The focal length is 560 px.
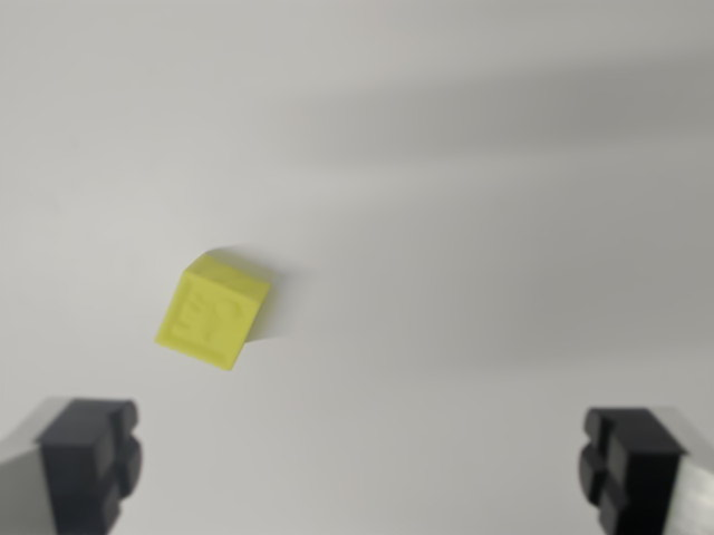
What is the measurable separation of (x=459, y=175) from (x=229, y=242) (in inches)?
6.86

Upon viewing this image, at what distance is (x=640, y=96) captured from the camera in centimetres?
40.1

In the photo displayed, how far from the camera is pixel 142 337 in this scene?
0.43m

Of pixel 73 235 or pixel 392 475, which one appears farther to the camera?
pixel 392 475

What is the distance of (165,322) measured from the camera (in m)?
0.37

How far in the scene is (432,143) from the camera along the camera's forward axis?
1.322ft

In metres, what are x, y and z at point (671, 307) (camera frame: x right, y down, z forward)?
(0.234, 0.029, 0.436)

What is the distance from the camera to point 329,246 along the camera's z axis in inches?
16.40

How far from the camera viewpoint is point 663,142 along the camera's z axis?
1.341 feet

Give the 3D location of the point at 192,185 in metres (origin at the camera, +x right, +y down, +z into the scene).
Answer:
(-0.123, -0.060, 0.403)

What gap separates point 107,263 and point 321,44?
0.718ft

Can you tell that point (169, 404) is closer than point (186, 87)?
No

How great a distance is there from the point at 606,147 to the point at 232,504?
1.305 ft

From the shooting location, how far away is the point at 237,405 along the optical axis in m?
0.44

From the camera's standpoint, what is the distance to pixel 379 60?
0.39 meters

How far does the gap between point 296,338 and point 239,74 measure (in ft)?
0.64

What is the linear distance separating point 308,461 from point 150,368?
0.472ft

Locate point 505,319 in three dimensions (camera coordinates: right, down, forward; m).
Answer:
(0.107, 0.038, 0.434)

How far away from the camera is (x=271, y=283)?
16.58 inches

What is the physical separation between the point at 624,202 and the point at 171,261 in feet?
1.10
